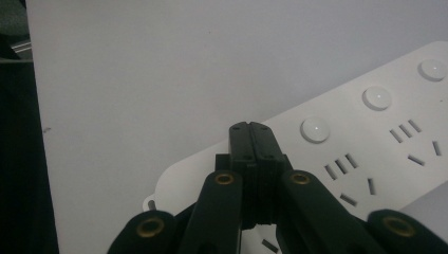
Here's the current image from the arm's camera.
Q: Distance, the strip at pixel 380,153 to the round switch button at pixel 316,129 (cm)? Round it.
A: Estimated: 3 cm.
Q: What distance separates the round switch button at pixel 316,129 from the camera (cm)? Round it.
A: The round switch button at pixel 316,129 sits about 12 cm away.
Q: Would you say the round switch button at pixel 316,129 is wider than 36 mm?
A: nope
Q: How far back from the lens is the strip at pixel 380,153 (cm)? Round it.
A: Roughly 11 cm.
